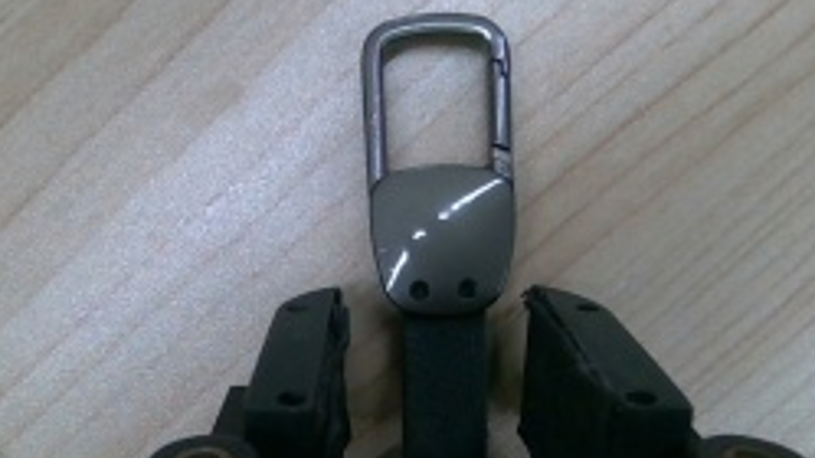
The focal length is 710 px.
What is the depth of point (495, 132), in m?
0.103
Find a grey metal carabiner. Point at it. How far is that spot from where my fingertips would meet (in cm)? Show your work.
Where the fingertips would meet: at (428, 348), depth: about 11.2 cm
Grey metal carabiner: at (443, 214), depth: about 8.6 cm
Forward = object depth - fingertip depth = 8.6 - 11.2 = -2.6 cm
Right of the fingertips: about -0.1 cm
Down from the fingertips: about -1.8 cm
Total distance = sqrt(forward^2 + right^2 + down^2) = sqrt((-2.6)^2 + (-0.1)^2 + (-1.8)^2) = 3.2 cm
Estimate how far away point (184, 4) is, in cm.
10.5
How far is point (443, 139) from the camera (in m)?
0.107
